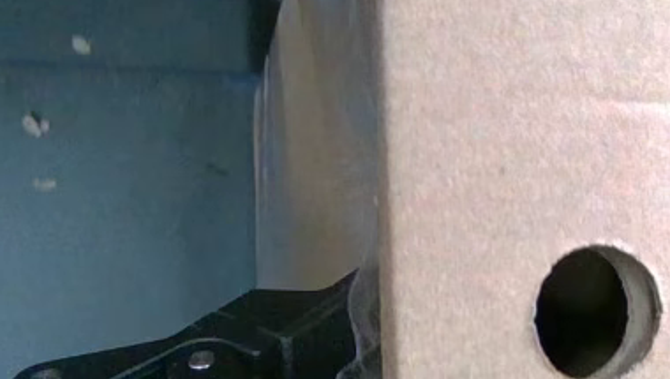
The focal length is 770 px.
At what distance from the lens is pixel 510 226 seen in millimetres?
100

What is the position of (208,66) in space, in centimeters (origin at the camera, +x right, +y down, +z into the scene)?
(-5.0, -5.0, 32.9)

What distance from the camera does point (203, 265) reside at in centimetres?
33.6

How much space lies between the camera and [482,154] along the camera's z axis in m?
0.100

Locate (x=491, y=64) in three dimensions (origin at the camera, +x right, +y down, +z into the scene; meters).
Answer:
(0.021, -0.017, 0.102)

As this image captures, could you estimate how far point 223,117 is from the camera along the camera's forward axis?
335 mm

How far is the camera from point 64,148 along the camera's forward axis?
32.5 centimetres

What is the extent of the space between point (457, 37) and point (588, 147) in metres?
0.023

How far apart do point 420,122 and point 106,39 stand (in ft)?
0.808

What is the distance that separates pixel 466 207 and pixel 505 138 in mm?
11

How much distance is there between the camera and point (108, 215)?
1.078 feet

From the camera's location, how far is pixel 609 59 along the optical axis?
10.4 centimetres

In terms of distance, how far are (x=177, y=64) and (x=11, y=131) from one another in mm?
69

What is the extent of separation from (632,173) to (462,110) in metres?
0.026

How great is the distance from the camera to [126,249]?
1.083ft

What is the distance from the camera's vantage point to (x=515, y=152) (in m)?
0.101

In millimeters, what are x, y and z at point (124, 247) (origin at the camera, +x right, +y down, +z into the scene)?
(-85, 25, 330)
